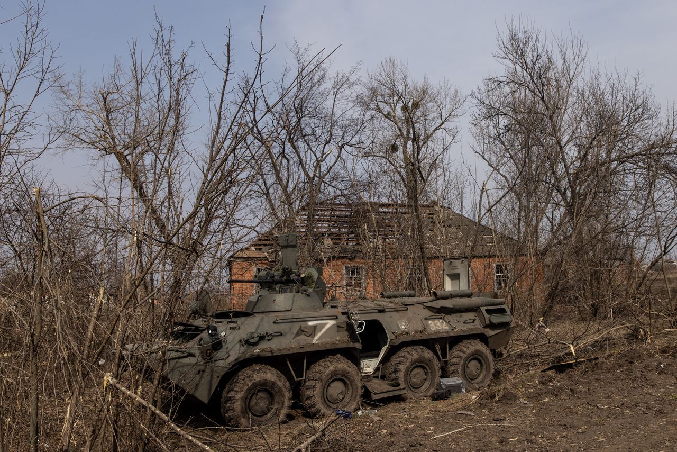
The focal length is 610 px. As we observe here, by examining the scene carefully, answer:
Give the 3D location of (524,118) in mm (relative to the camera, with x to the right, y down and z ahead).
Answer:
(6041, -3487, 19812)

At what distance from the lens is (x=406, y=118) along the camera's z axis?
19797mm

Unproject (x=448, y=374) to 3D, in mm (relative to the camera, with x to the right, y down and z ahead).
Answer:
(1889, 2553, 10523)

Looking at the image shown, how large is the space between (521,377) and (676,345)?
3.26 m

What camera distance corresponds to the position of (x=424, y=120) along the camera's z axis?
1992cm

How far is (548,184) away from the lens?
19.2m

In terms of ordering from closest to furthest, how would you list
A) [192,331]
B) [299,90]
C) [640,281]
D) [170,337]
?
[170,337]
[299,90]
[192,331]
[640,281]

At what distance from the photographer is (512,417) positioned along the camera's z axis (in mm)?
8070

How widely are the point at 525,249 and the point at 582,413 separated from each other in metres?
9.24

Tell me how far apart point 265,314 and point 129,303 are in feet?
12.7

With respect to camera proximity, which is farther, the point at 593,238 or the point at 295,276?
the point at 593,238

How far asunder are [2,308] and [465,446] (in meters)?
4.93

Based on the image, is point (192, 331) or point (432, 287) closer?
point (192, 331)

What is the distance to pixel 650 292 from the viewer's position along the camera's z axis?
1383 centimetres

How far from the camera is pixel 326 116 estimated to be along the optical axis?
883 inches

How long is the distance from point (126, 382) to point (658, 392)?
746 cm

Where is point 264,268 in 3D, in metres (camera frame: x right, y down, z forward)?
(-1.27, 0.72, 10.46)

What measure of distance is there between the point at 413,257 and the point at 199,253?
12.3 m

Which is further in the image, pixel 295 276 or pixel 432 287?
pixel 432 287

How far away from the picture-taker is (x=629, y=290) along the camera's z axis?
14.3 m

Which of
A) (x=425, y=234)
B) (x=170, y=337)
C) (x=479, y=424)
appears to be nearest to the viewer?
(x=170, y=337)

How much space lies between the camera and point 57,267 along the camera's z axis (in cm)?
527

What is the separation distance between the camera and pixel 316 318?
9359 millimetres
